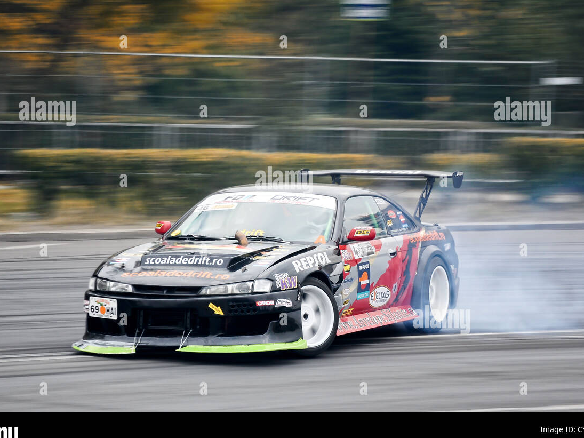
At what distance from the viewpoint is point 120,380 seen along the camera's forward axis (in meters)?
13.0

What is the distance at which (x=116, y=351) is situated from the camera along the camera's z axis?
46.2ft

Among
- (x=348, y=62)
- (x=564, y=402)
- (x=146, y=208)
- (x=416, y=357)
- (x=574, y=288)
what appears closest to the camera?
(x=564, y=402)

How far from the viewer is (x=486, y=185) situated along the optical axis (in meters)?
36.5

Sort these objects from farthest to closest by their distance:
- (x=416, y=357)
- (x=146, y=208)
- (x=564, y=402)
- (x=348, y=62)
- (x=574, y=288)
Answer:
(x=348, y=62) → (x=146, y=208) → (x=574, y=288) → (x=416, y=357) → (x=564, y=402)

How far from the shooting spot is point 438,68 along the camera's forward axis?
3965cm

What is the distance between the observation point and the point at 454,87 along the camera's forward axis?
3934 cm

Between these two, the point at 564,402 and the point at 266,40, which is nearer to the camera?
the point at 564,402

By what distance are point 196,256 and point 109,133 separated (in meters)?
20.7

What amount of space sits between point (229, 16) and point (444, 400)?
3086 centimetres

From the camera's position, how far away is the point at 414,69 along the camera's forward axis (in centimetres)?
3990

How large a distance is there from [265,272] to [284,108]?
78.4ft

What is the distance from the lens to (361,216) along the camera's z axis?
1724cm

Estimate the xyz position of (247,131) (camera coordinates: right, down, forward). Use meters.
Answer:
(-0.90, -1.76, 36.55)

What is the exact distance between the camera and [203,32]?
4074cm

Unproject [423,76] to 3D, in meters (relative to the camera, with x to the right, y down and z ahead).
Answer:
(2.88, -3.11, 39.68)

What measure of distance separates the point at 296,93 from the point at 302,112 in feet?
1.54

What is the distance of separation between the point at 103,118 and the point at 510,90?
30.1 feet

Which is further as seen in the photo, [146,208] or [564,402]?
[146,208]

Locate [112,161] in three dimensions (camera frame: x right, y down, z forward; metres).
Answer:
(-3.38, -1.07, 34.10)

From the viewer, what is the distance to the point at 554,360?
15.2 metres

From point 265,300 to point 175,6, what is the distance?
84.7 ft

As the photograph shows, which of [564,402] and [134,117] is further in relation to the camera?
[134,117]
